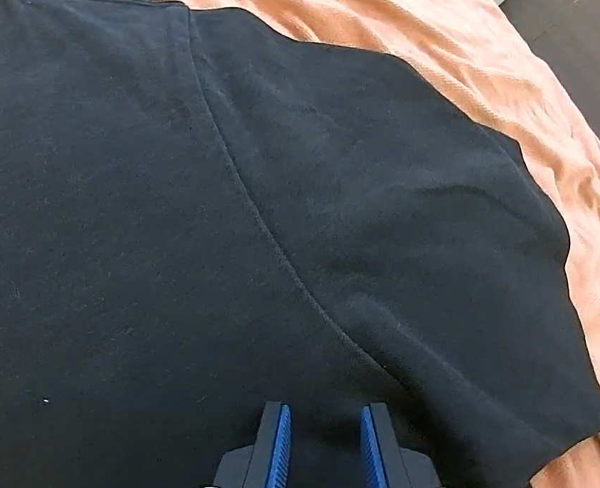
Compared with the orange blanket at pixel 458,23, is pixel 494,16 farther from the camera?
yes

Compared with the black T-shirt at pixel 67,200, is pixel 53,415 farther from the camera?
no

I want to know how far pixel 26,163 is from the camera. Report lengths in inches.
Roughly 4.4 in from the viewpoint.

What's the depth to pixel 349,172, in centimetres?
16.8 cm from the camera.

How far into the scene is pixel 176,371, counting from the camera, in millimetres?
It's roughly 109 mm from the lens.

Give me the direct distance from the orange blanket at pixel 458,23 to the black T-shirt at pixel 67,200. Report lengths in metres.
Somewhere around 0.354 m.

